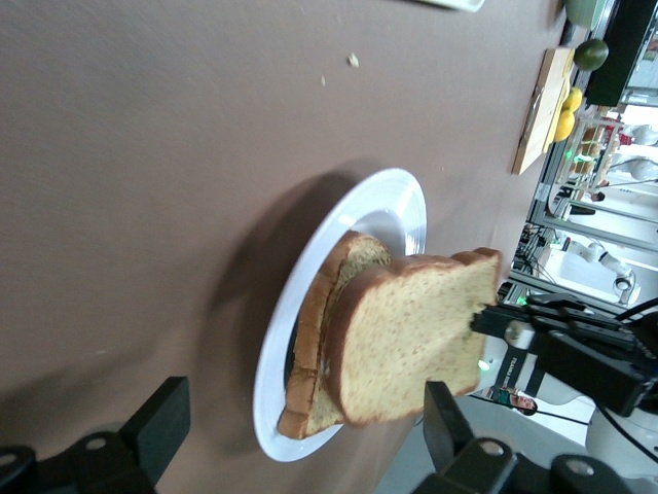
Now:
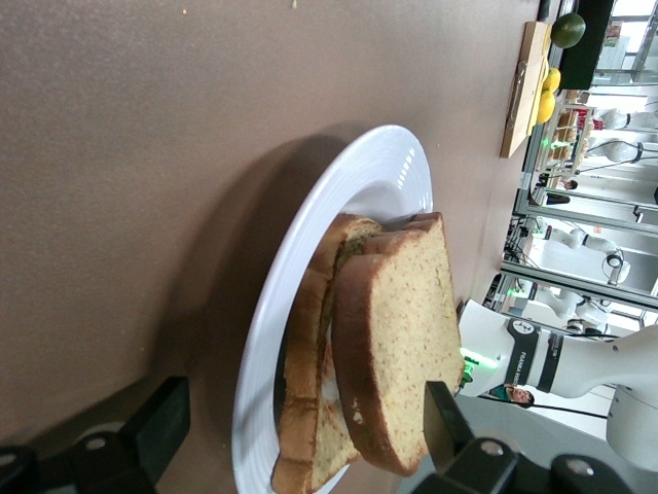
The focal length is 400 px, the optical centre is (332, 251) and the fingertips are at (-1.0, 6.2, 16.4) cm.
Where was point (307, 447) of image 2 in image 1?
[306, 403]
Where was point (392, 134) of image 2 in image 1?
[393, 174]
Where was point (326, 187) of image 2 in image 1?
[335, 218]
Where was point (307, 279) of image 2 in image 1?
[317, 280]
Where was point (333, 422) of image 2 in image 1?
[327, 390]
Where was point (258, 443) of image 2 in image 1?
[271, 396]
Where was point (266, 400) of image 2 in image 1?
[280, 366]
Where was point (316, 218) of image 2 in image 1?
[326, 239]
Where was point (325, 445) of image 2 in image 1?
[319, 405]
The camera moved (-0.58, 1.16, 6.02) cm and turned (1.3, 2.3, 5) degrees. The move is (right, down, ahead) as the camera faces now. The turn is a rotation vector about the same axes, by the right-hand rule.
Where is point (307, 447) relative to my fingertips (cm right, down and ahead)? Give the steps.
Match in image 1: (306, 403)
Lens distortion: small
With the camera's turn undone = (306, 403) rotated by (-1.3, -2.3, -5) degrees = (303, 416)
Parallax in y = 416 - 447 = -31 px
Pixels from centre = 416 - 251 = 165 px
Depth = (focal length * move down - pixels from centre * move ahead) / parallax = (400 * 1.16 - 165 * 6.02) / (-31) = (464 - 993.3) / (-31) = -529.3 / (-31) = 17.1 cm
Right of the camera = (x - centre x) * depth / focal length = (307 - 332) * 17.1 / 400 = -1.1 cm
Down from the camera = (y - centre y) * depth / focal length = (447 - 251) * 17.1 / 400 = 8.4 cm
Offset = (right, down, depth) - fingertips = (-1.1, 8.4, 17.1) - (-1.0, 6.2, 16.4) = (-0.1, 2.2, 0.7) cm
If I closed now, would that point be between the fingertips? no
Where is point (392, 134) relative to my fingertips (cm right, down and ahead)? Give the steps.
Match in image 1: (393, 174)
Lens distortion: small
With the camera's turn undone = (393, 174) rotated by (-1.3, -2.3, -5) degrees = (370, 179)
Parallax in y = 179 - 134 = 45 px
Pixels from centre = 179 - 251 = -72 px
Depth = (focal length * move down - pixels from centre * move ahead) / parallax = (400 * 1.16 - (-72) * 6.02) / 45 = (464 - (-433.44)) / 45 = 897.44 / 45 = 19.9 cm
Right of the camera = (x - centre x) * depth / focal length = (392 - 332) * 19.9 / 400 = 3.0 cm
Down from the camera = (y - centre y) * depth / focal length = (134 - 251) * 19.9 / 400 = -5.8 cm
Offset = (right, down, depth) - fingertips = (3.0, -5.8, 19.9) - (-1.0, 6.2, 16.4) = (4.0, -12.0, 3.5) cm
If I closed now, would that point be between the fingertips? no
